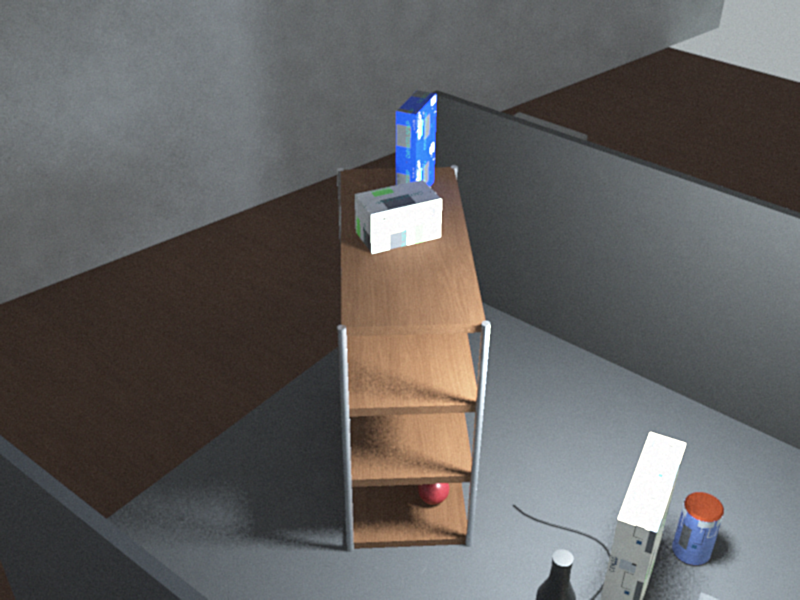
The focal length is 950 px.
Prompt: When you look at this picture and think about how far things are from the camera, which would you say is nearer, the ball near [433, 492] or the surface at [565, 391]?
Response: The ball near [433, 492].

Prompt: Can you tell how far the surface at [397, 462] is from the camera in centimetres?
Response: 161 cm.

Prompt: Who's closer to the camera, the surface at [227, 506] or the surface at [424, 291]?
Response: The surface at [424, 291].

Prompt: From the ball near [433, 492], how far is the can near [697, 528] in centimetres?
Response: 45 cm.

Prompt: Pick the farther one: the surface at [588, 358] or the box near [398, 216].
Response: The surface at [588, 358].

Prompt: i need the depth for the can near [697, 528]
(in centimetres)
Response: 160 cm.

Prompt: Depth check: is the surface at [636, 542] in front of the surface at [697, 533] from the camera's point of view?
Response: Yes.

